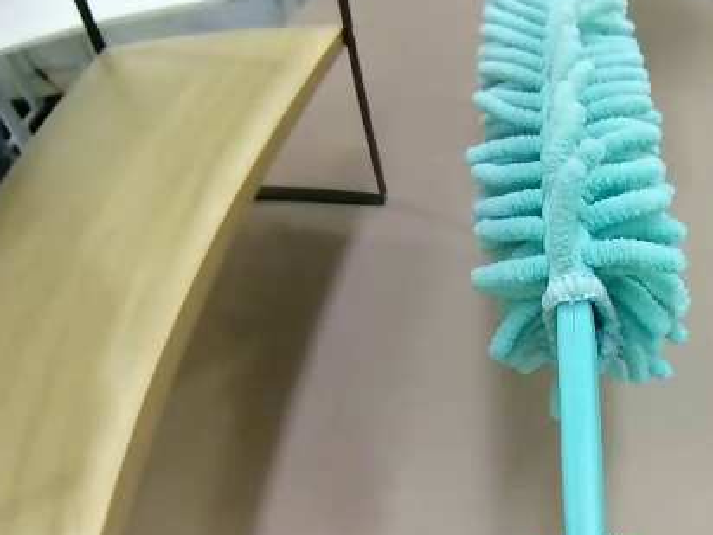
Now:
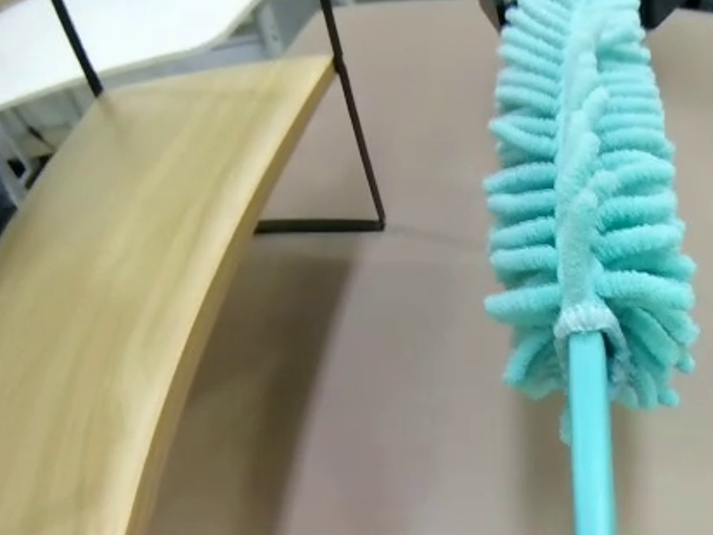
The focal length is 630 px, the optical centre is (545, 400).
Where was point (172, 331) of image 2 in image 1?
[159, 314]
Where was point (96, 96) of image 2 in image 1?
[97, 52]
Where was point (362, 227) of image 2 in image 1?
[362, 200]
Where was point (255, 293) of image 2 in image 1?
[249, 262]
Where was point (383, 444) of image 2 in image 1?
[370, 427]
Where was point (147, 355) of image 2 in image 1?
[133, 338]
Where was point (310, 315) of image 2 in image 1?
[304, 289]
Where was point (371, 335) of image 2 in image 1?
[364, 313]
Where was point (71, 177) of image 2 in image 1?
[67, 139]
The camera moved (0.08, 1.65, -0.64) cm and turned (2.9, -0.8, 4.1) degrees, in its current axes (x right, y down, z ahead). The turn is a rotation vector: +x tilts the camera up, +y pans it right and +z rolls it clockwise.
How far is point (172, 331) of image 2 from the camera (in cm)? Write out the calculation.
Match in image 1: (159, 314)
Lens distortion: too large to triangulate
Depth by eye ≈ 23.5 cm
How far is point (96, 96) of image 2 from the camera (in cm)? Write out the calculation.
Match in image 1: (97, 52)
Lens distortion: too large to triangulate
Depth by eye ≈ 33.8 cm
